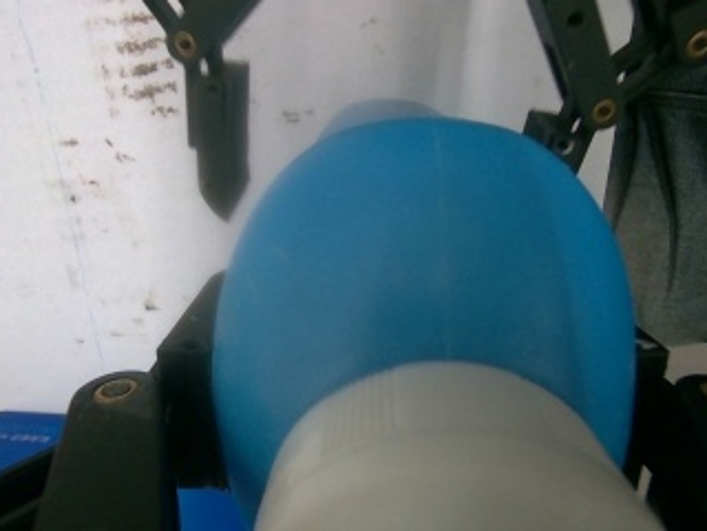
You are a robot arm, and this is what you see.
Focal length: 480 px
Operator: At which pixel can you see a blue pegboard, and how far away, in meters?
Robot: No blue pegboard visible.
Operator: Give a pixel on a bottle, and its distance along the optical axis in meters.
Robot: <425, 288>, 0.068 metres
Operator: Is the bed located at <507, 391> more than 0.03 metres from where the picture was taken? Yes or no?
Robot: Not in frame.
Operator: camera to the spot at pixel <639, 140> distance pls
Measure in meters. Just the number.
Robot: 0.374
